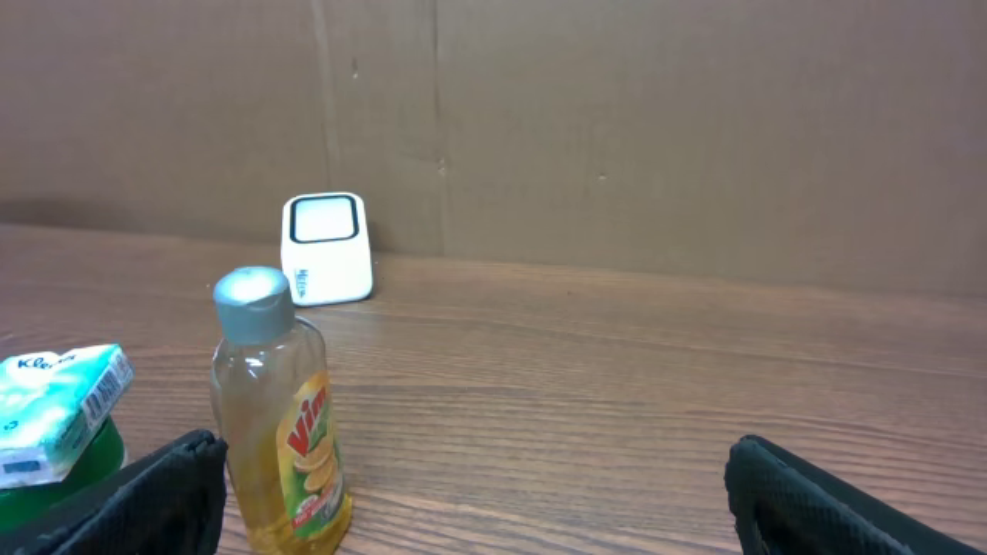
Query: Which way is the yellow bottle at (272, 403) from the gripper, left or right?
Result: Pretty sure it's left.
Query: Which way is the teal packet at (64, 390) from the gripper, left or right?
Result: Pretty sure it's left.
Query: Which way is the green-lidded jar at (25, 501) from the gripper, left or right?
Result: Pretty sure it's left.
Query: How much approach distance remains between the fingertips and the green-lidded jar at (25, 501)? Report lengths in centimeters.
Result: I'd say 8.5cm.
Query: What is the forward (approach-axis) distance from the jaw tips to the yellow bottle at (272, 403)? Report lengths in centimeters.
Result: 10.8cm ahead.
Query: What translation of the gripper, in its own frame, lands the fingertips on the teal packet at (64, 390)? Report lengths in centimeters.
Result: In the gripper frame, the offset from the fingertips to the teal packet at (64, 390) is 19.8cm left, 7.3cm down and 11.3cm forward.
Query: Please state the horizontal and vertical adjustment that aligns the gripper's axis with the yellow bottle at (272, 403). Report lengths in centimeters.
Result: It's 9.8cm left and 7.5cm down in the gripper's frame.
